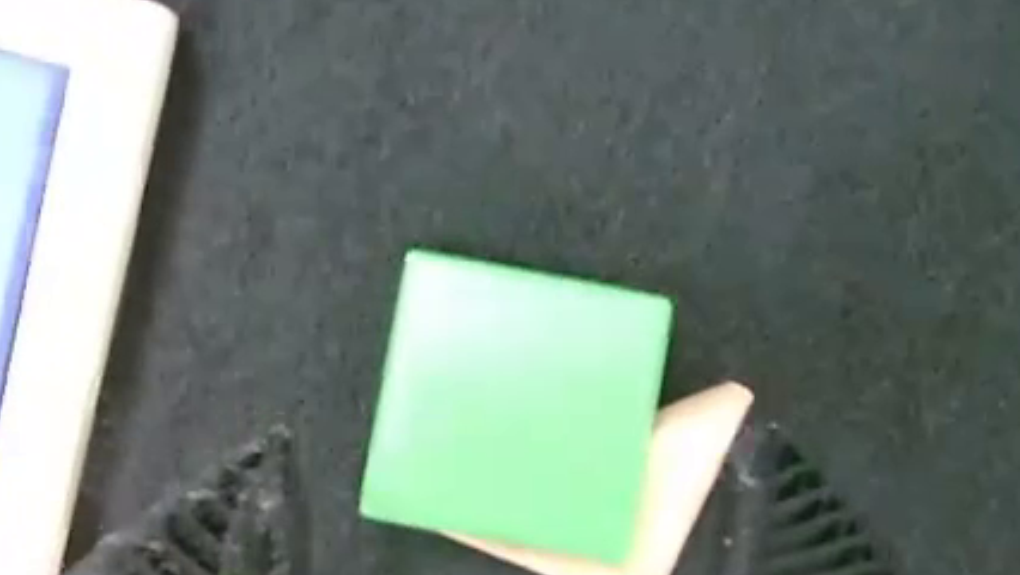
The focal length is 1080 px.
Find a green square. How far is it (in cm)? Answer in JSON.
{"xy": [518, 398], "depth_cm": 13.8}
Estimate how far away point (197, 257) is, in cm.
14.6
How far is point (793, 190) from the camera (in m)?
0.151
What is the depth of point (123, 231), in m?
0.142
